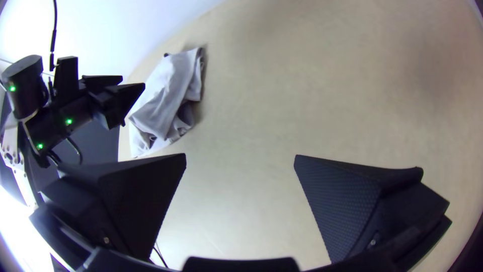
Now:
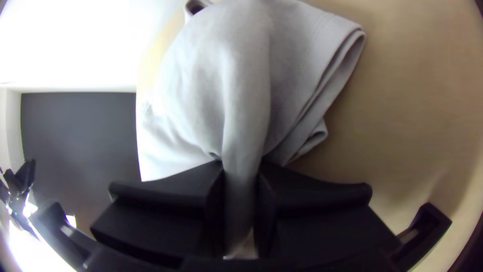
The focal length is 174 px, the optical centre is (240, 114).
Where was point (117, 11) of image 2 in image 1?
[143, 21]
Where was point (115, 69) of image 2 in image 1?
[114, 72]
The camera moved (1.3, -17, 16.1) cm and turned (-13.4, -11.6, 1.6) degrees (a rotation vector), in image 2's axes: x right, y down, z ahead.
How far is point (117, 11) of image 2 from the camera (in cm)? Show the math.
In image 1: (143, 21)
Lens distortion: too large to triangulate
Depth ≈ 22.0 cm
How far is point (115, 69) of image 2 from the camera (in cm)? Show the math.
In image 1: (114, 72)
Lens distortion: too large to triangulate
Depth ≈ 52.5 cm
